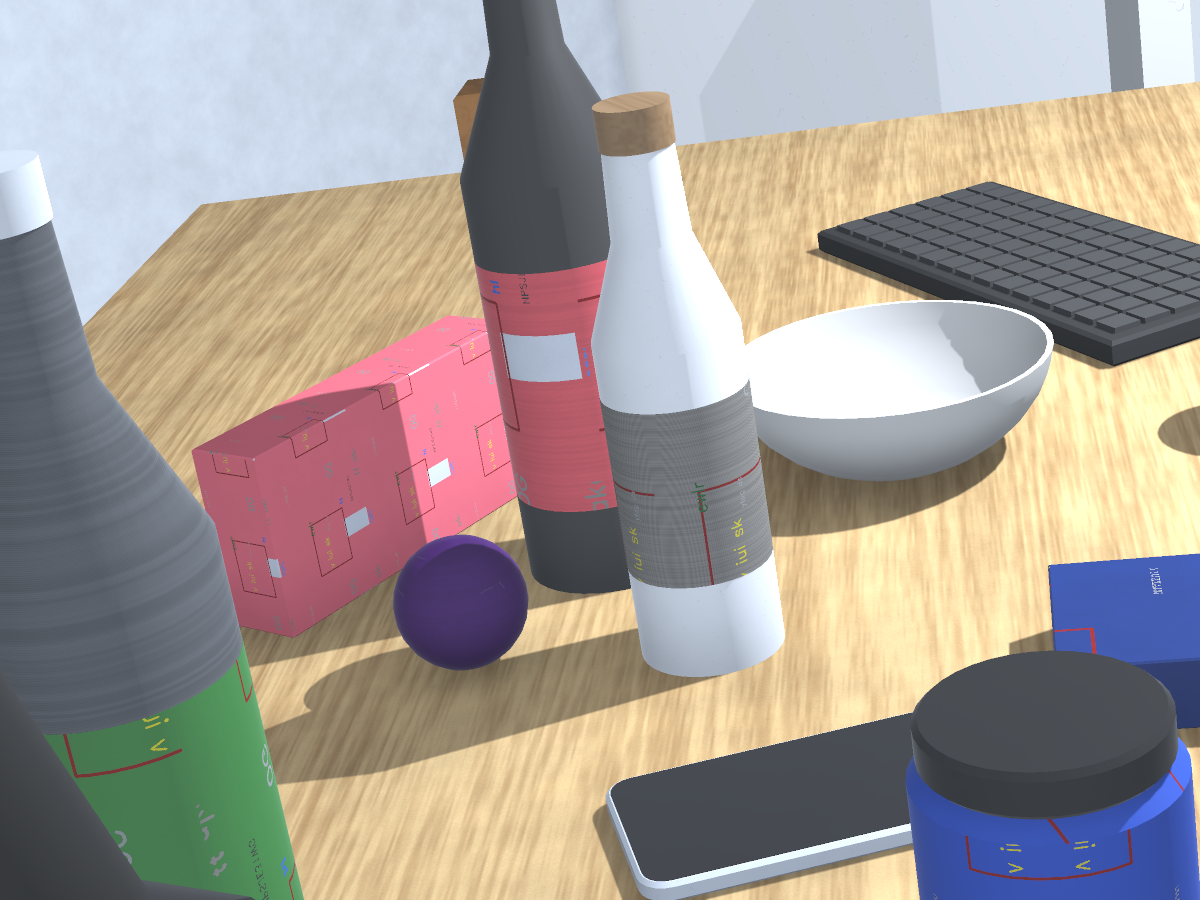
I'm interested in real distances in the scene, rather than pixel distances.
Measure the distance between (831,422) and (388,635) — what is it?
0.220 metres

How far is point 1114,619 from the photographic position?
0.859 m

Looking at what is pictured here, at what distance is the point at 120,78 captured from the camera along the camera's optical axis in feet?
11.101

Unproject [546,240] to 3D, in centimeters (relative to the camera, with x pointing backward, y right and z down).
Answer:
(-96.0, -2.2, -8.7)

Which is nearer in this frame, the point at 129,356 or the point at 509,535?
the point at 509,535

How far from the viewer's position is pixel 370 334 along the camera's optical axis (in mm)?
1423

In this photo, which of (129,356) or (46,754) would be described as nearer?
(46,754)

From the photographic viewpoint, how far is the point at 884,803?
803 mm

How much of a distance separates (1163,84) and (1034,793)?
5.309 ft

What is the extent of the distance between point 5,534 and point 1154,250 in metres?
0.826

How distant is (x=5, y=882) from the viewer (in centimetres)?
45.4

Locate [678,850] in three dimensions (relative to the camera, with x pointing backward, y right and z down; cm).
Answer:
(-79.5, 2.7, 13.8)

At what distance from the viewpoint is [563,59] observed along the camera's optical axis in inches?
37.79

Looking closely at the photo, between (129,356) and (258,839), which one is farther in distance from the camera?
(129,356)

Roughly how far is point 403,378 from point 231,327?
1.463ft

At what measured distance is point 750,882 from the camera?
0.783 m

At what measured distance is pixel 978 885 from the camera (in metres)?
0.646
